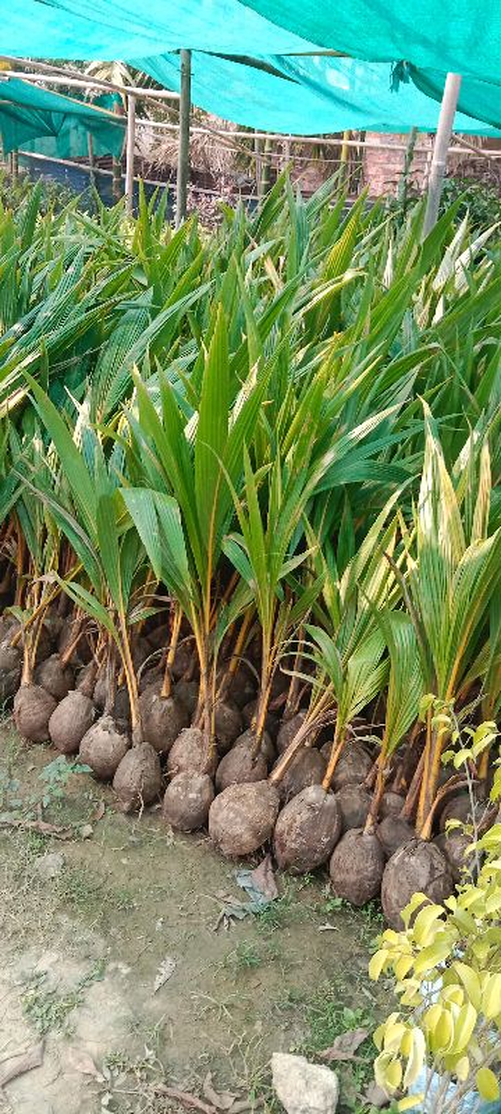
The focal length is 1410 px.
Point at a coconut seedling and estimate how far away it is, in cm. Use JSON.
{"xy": [102, 584], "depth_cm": 384.4}
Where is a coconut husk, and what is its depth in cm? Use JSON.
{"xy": [414, 879], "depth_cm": 345.2}
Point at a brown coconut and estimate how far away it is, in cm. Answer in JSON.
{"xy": [306, 830], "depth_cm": 360.7}
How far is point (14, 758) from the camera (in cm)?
409.2
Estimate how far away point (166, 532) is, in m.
3.562
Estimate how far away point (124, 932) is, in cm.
349.7
